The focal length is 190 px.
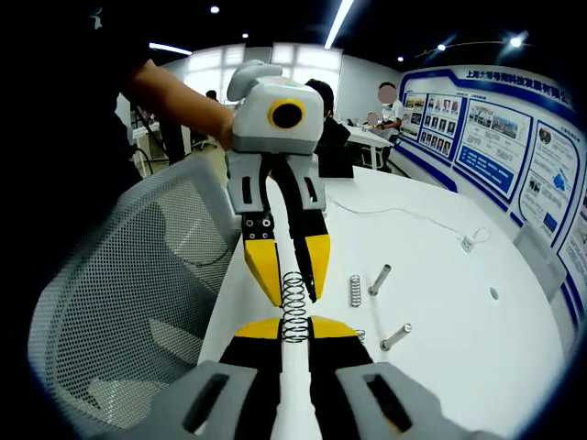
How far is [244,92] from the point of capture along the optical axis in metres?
0.12

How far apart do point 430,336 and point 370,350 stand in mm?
110

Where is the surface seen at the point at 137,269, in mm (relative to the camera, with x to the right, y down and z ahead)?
(-198, 54, 174)

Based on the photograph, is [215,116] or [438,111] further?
[438,111]

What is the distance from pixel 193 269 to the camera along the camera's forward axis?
266mm

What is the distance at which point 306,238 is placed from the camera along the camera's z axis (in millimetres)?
136

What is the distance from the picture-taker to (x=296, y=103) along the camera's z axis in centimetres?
12.0

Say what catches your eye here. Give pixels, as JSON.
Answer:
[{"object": "mesh chair", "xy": [119, 302]}]

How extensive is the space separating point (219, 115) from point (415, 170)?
3908mm

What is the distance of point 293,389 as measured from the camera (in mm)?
154

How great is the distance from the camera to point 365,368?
51 millimetres

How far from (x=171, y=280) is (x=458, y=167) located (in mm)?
3172

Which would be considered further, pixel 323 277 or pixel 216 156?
pixel 216 156

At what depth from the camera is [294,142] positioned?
0.504ft

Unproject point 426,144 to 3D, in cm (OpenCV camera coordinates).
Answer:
(235.2, -149.1, 267.9)

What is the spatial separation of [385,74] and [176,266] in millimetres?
5238

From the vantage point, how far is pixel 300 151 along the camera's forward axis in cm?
16.5

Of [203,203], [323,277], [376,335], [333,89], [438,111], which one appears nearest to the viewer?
[323,277]
